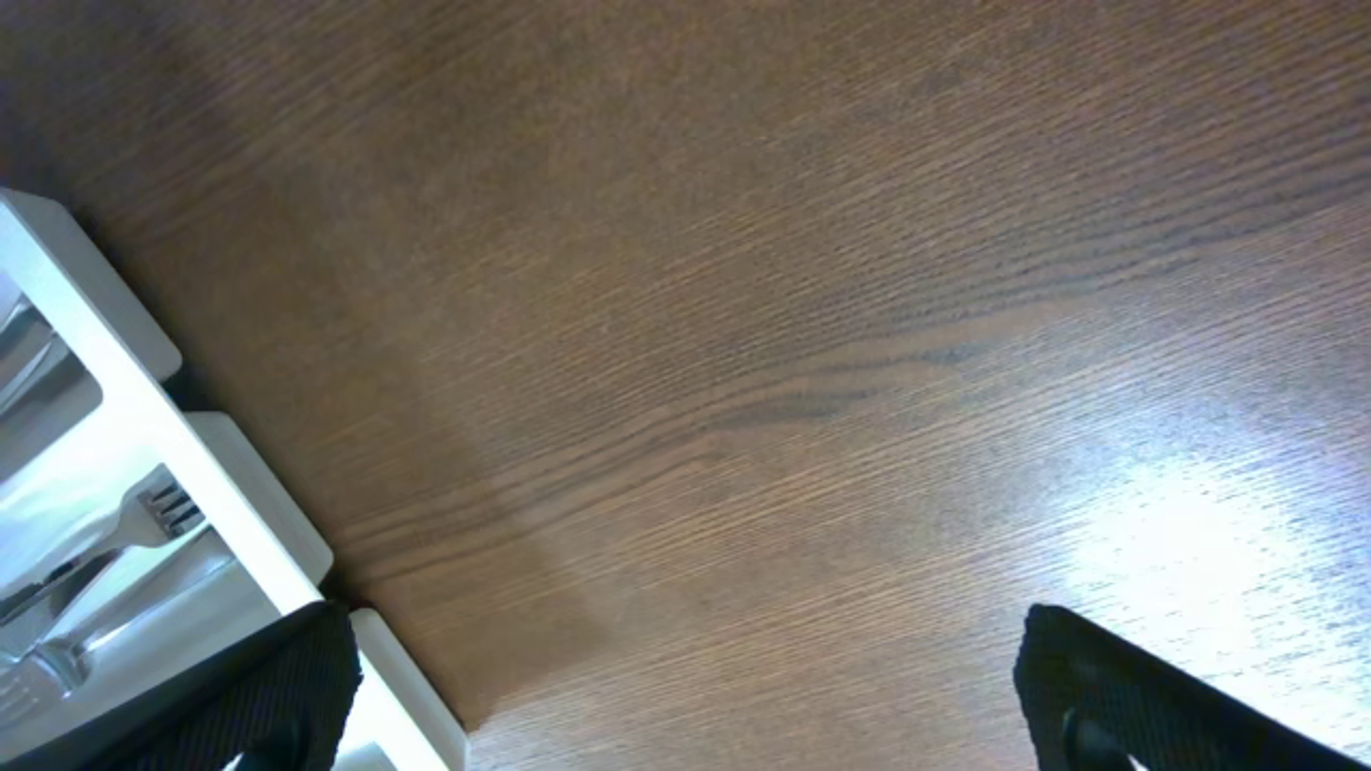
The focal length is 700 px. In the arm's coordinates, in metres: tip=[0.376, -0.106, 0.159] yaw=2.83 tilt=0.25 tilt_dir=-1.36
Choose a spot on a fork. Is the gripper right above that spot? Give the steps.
Fork: at (54, 667)
Where the gripper would land: (738, 382)
Offset right in the image ≈ -0.322 m
Offset up in the image ≈ -0.150 m
Image right, in the arm's axes = (cos(yaw), sin(yaw)) = (cos(2.83), sin(2.83)) = (-0.952, 0.307)
Image up, in the arm's axes = (-sin(yaw), cos(yaw)) = (-0.307, -0.952)
Move = offset right × image right + offset up × image up = -0.322 × (-0.952, 0.307) + (-0.150) × (-0.307, -0.952) = (0.353, 0.044) m
Target = tip + move = (0.376, -0.106) + (0.353, 0.044) = (0.729, -0.062) m
Distance to move = √(0.353² + 0.044²) = 0.356 m
Lined up (within 0.02 m)? 0.356 ≥ 0.02, so no
